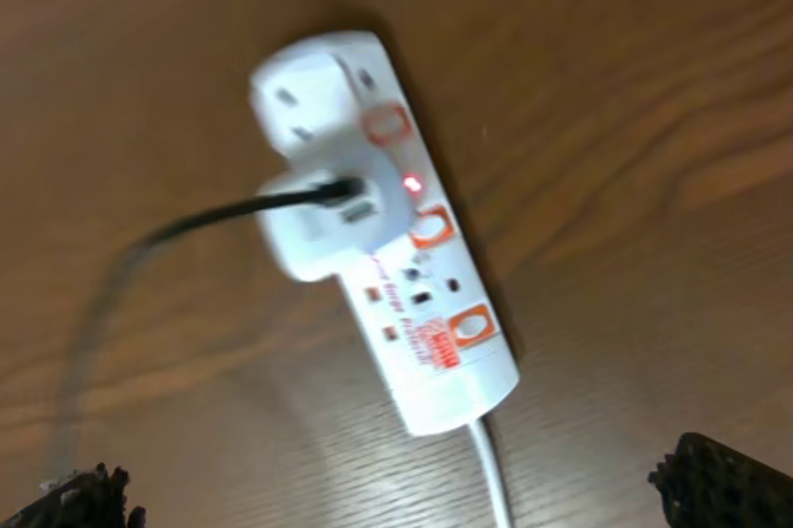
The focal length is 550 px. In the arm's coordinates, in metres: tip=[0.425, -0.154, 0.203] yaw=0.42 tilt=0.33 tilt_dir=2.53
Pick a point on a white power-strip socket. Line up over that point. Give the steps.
White power-strip socket: pixel (329, 93)
Where the gripper would land: (441, 314)
Offset right in the image ≈ -0.056 m
Offset up in the image ≈ 0.110 m
Image right, in the arm's axes = (cos(yaw), sin(yaw)) = (cos(0.42), sin(0.42)) = (0.913, 0.408)
Image up, in the arm's axes = (-sin(yaw), cos(yaw)) = (-0.408, 0.913)
Move = offset right × image right + offset up × image up = -0.056 × (0.913, 0.408) + 0.110 × (-0.408, 0.913) = (-0.096, 0.078) m
New position = tip + move = (0.425, -0.154) + (-0.096, 0.078) = (0.329, -0.076) m
Distance to move = √((-0.096)² + 0.078²) = 0.124 m
Already lined up (within 0.02 m)? 0.124 ≥ 0.02, so no
